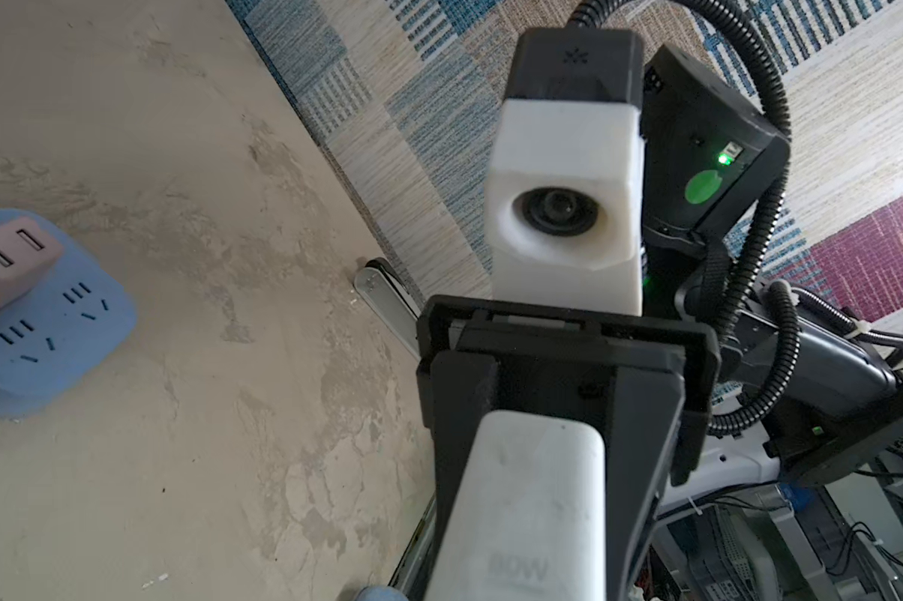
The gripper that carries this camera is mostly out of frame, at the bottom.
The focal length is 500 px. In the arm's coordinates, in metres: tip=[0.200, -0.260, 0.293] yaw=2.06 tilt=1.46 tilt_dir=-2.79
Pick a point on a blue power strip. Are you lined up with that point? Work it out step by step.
Blue power strip: at (4, 364)
Where the gripper would land if lowered straight down: (498, 586)
Gap right in the image ~ -0.087 m
Gap up in the image ~ 0.149 m
Image right, in the arm's axes = (cos(yaw), sin(yaw)) = (cos(2.06), sin(2.06)) = (-0.470, 0.883)
Image up, in the arm's axes = (-sin(yaw), cos(yaw)) = (-0.883, -0.470)
Move = gap right * image right + gap up * image up = -0.087 * (-0.470, 0.883) + 0.149 * (-0.883, -0.470) = (-0.091, -0.147) m
Target = tip + move = (0.200, -0.260) + (-0.091, -0.147) = (0.109, -0.407) m
Distance to move = sqrt((-0.091)**2 + (-0.147)**2) = 0.173 m
Lined up (within 0.02 m)? 0.173 >= 0.02, so no
